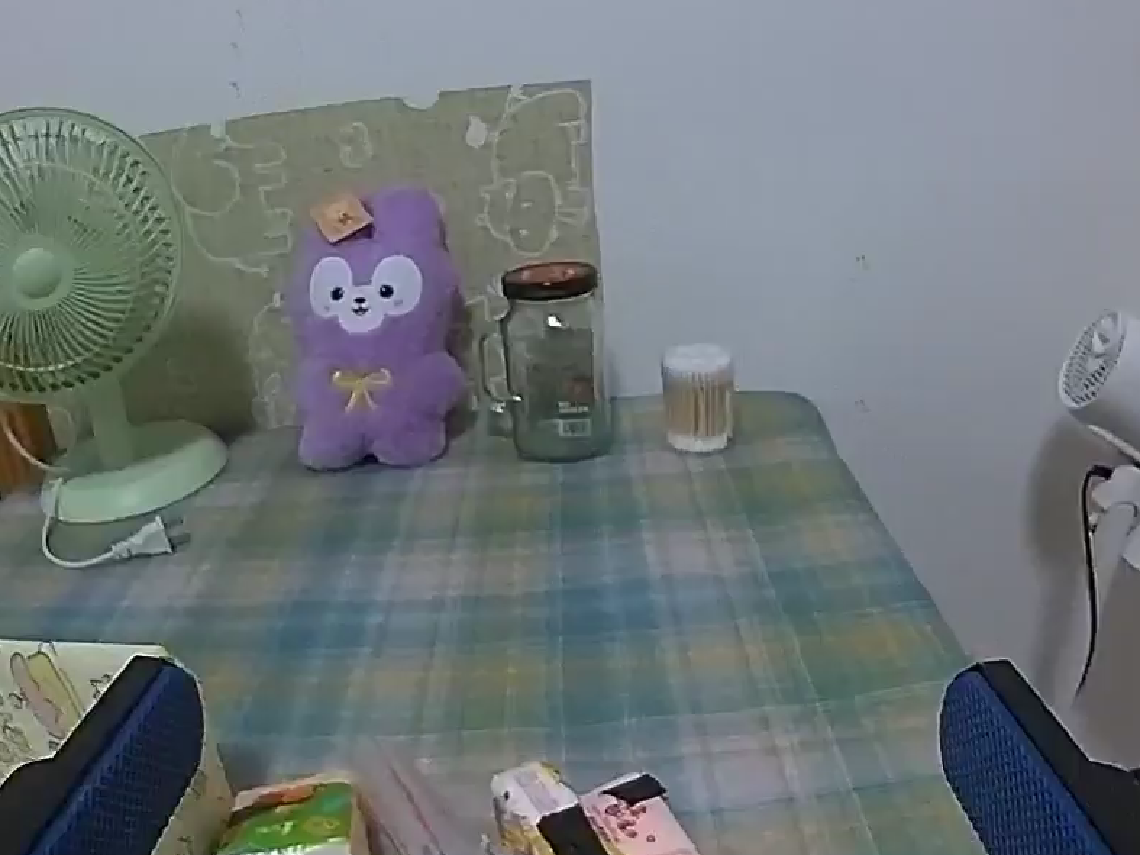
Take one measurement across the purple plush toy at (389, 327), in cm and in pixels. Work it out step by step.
Real size ~ 12.2 cm
Edge pixels: (297, 335), (451, 323)
Apparent size = sqrt((451 - 297)**2 + (335 - 323)**2) = 154 px
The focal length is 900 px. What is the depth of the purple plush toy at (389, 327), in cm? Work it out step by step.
Distance from the camera = focal length * real size / apparent size = 900 * 12.2 / 154 = 71.3 cm
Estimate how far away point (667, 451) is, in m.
0.673
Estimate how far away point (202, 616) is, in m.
0.503
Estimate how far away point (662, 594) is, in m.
0.494
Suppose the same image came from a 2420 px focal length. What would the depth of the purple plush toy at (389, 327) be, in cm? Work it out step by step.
Distance from the camera = focal length * real size / apparent size = 2420 * 12.2 / 154 = 191.7 cm
